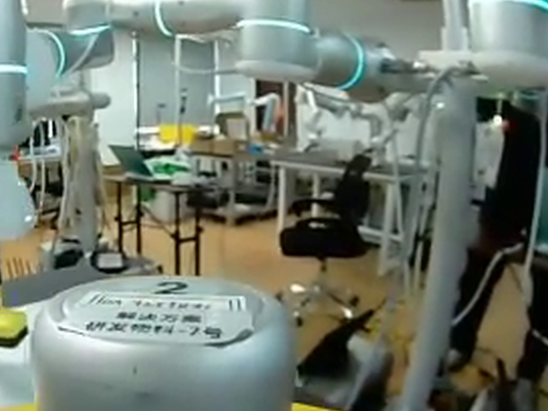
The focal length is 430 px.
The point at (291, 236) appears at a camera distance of 2.36 m.
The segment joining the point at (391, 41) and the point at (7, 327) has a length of 4.99 m.
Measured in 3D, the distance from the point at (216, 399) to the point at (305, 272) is 3.11 m.
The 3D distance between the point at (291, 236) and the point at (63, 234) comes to 1.32 m.
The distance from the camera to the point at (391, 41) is 4.61 m.
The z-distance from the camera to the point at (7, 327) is 0.39 m.
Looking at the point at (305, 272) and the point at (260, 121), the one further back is the point at (260, 121).
